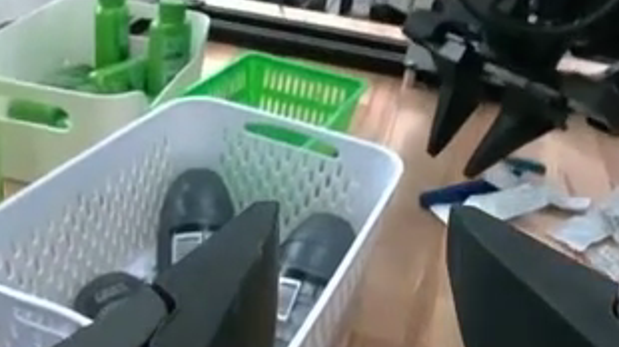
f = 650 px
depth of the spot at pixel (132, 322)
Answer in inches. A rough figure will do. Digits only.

3

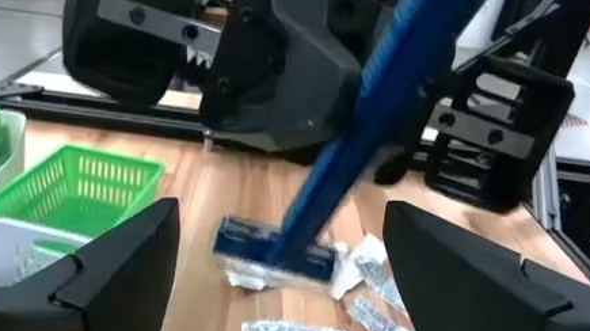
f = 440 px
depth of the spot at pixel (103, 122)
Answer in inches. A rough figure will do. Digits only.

23

